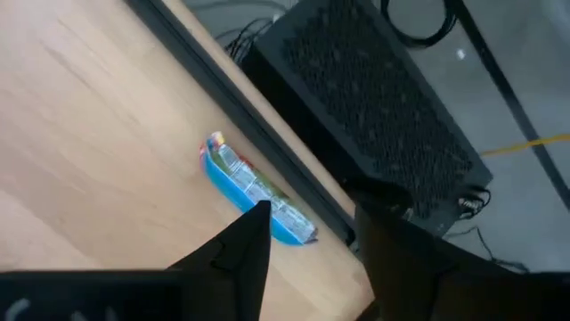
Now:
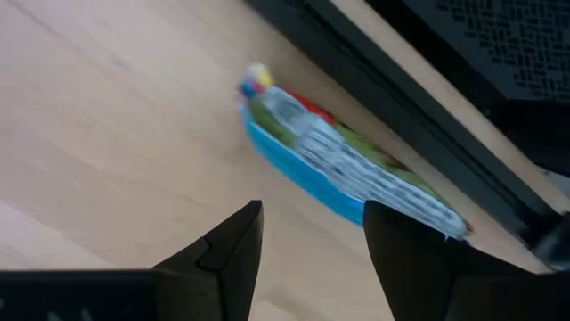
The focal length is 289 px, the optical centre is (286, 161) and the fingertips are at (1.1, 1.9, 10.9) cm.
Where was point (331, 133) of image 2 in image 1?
[250, 173]
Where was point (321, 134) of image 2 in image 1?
[245, 172]
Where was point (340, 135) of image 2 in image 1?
[254, 175]
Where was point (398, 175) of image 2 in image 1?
[283, 199]
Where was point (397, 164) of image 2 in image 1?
[283, 194]
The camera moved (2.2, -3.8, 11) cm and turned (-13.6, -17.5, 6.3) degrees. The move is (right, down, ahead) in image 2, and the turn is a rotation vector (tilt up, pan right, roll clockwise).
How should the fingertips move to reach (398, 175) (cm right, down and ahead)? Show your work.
In image 1: (283, 199)
Lens distortion: small
Corrected for the turn = (283, 199) rotated by (13.6, 17.5, -6.3) degrees = (375, 125)
Shift in y = 125 - 175 = -50 px
Pixels from centre = 125 - 161 = -36 px
Depth = (focal length × move down - pixels from centre × move ahead) / shift = (289 × (-3.8) - (-36) × 11) / (-50) = (-1098.2 - (-396)) / (-50) = -702.2 / (-50) = 14.0 cm
Right of the camera = (x - centre x) × depth / focal length = (398 - 286) × 14.0 / 289 = 5.4 cm
Down from the camera = (y - centre y) × depth / focal length = (175 - 161) × 14.0 / 289 = 0.7 cm
From the fingertips = (right, down, depth) - fingertips = (5.4, 0.7, 14.0) - (1.1, 1.9, 10.9) = (4.3, -1.2, 3.1) cm
Would the fingertips close on that exact spot? no
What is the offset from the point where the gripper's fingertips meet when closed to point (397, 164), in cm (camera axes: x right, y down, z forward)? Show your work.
In image 1: (283, 194)
Lens distortion: small
Corrected for the turn = (283, 194) rotated by (13.6, 17.5, -6.3) degrees = (374, 120)
Shift in y = 120 - 164 = -44 px
Pixels from centre = 120 - 161 = -41 px
Depth = (focal length × move down - pixels from centre × move ahead) / shift = (289 × (-3.8) - (-41) × 11) / (-44) = (-1098.2 - (-451)) / (-44) = -647.2 / (-44) = 14.7 cm
Right of the camera = (x - centre x) × depth / focal length = (397 - 286) × 14.7 / 289 = 5.6 cm
Down from the camera = (y - centre y) × depth / focal length = (164 - 161) × 14.7 / 289 = 0.2 cm
From the fingertips = (right, down, depth) - fingertips = (5.6, 0.2, 14.7) - (1.1, 1.9, 10.9) = (4.5, -1.7, 3.8) cm
Would the fingertips close on that exact spot? no
